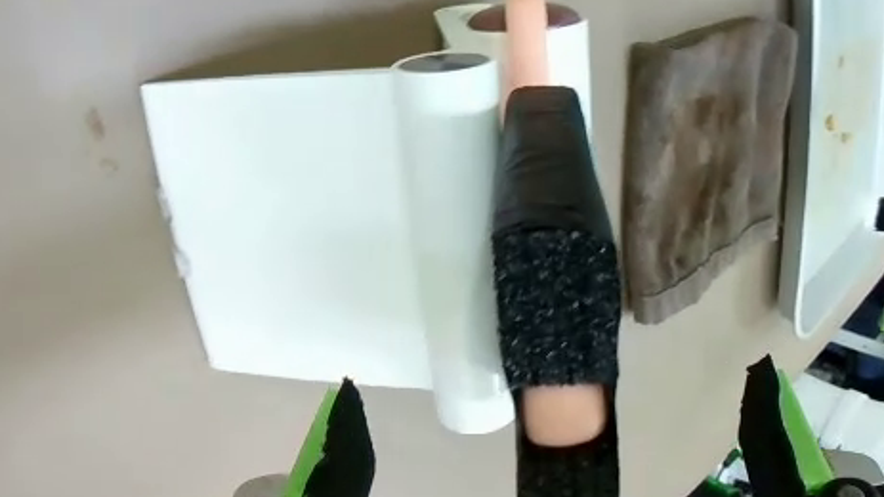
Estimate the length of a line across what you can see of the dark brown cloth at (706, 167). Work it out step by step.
Actual size ~ 16.5 cm
Endpoints: (699, 296), (714, 25)
Size in the image = sqrt((714 - 699)**2 + (296 - 25)**2) = 271 px
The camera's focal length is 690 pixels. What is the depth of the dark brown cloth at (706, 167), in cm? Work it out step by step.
Distance = focal length * actual size / size in the image = 690 * 16.5 / 271 = 42.0 cm
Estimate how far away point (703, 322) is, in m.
0.479
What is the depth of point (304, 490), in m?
0.096
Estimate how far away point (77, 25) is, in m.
0.176
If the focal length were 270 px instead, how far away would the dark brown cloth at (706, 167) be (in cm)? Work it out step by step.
Distance = focal length * actual size / size in the image = 270 * 16.5 / 271 = 16.4 cm
